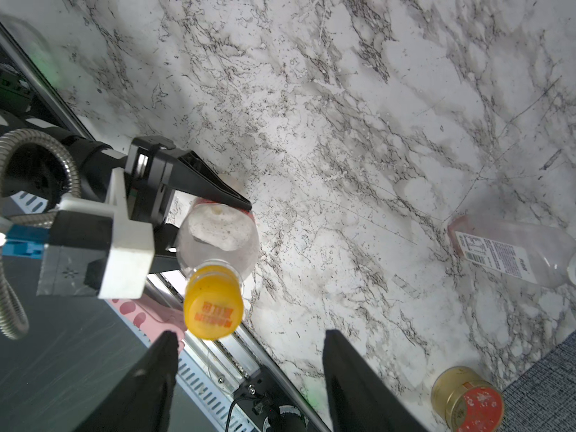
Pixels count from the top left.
[request] Would `dist(the orange-yellow cap at pixel (214, 303)) > dist(the bottle at pixel (533, 252))` evaluate to true, with dist measured from the camera?
[reply] no
[request] If the orange-yellow cap at pixel (214, 303) and the bottle at pixel (533, 252) swapped places, would the orange-yellow cap at pixel (214, 303) end up farther left in the picture?
[reply] no
[request] Pushing the bottle at pixel (533, 252) rightward: does that bring it nearer the image centre?
[reply] no
